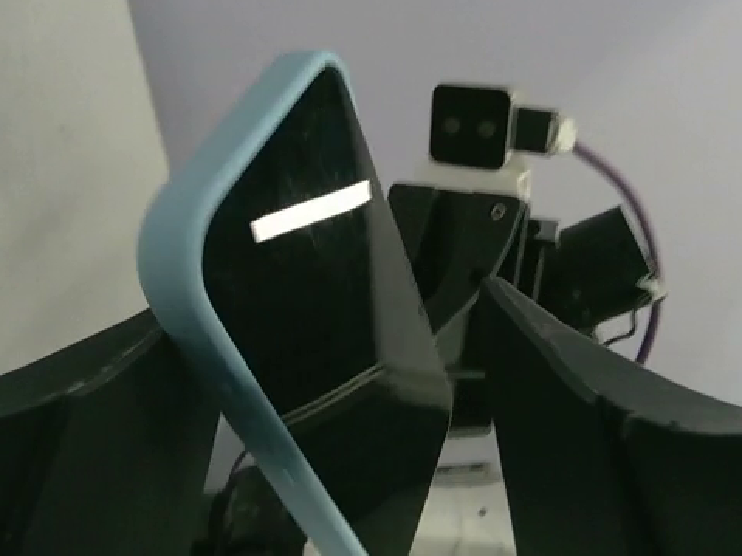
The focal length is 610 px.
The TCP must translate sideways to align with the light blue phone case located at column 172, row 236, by 2.4 centimetres to the left.
